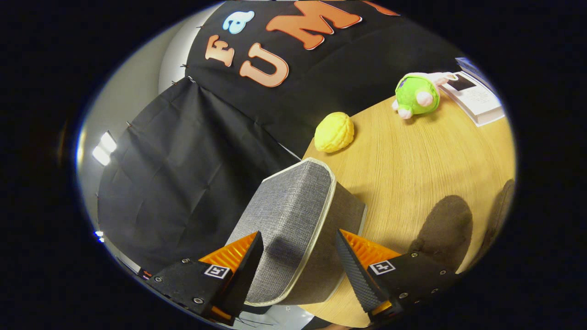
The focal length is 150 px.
Is the camera more than 0.2 m away from the spot at [354, 77]? Return a boolean.
Answer:
true
Okay, the spot at [290, 152] versus the spot at [264, 91]: which one's closer to the camera? Reply in plain English.
Answer:
The closer one is the spot at [264, 91].
From where this photo was taken, how far away is the spot at [306, 95] in m? Reply in plain English.
Answer:
Looks like 0.725 m.
Which sits closer to the camera, the spot at [402, 145] or the spot at [374, 225], in this frame? Reply in plain English.
Answer:
That's the spot at [374, 225].
